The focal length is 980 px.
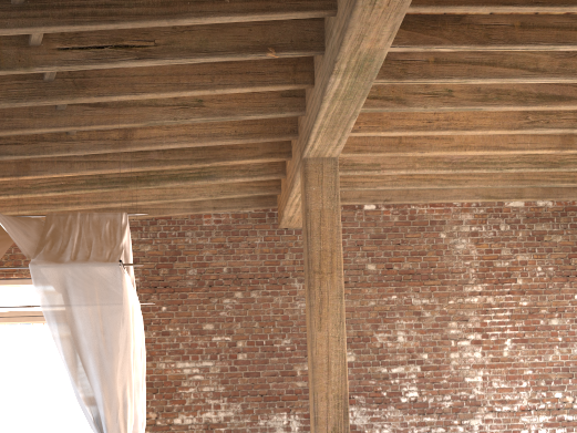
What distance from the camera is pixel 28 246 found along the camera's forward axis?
281 inches

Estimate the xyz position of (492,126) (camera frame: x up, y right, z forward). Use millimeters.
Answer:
(751, 1736, 8583)

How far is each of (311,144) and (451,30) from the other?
4.92 ft

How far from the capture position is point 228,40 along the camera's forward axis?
6.65 m

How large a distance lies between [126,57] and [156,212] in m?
4.11

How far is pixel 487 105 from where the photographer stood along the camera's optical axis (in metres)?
7.98

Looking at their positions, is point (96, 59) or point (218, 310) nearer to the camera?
point (96, 59)

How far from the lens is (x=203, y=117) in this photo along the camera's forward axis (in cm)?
775

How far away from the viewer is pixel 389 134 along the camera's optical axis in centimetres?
852

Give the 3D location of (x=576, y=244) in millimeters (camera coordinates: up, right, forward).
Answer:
(-311, 3192, 10930)

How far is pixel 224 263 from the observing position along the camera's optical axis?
10528 millimetres

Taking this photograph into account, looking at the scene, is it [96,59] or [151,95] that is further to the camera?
[151,95]

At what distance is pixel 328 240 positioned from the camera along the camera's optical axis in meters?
7.98

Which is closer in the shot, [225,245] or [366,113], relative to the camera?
[366,113]

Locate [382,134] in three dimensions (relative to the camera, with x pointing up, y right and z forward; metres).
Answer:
(0.68, 0.79, 8.51)

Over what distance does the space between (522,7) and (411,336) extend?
196 inches

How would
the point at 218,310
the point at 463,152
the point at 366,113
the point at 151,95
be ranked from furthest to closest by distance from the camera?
the point at 218,310, the point at 463,152, the point at 366,113, the point at 151,95

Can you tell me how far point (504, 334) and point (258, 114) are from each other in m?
4.36

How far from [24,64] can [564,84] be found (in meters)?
4.20

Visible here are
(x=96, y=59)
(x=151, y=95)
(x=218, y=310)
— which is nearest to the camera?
(x=96, y=59)

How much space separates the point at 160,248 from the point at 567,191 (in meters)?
4.53

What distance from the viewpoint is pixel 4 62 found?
649cm

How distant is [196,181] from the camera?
31.0 ft
